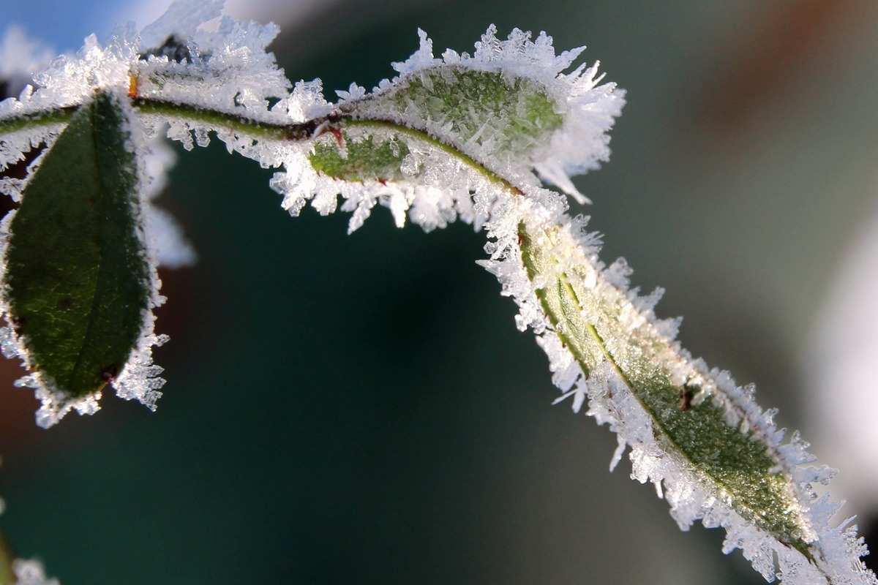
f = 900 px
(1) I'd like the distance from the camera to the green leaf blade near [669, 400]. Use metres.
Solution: 0.051 metres
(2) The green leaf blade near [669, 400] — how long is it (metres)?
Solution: 0.025 metres
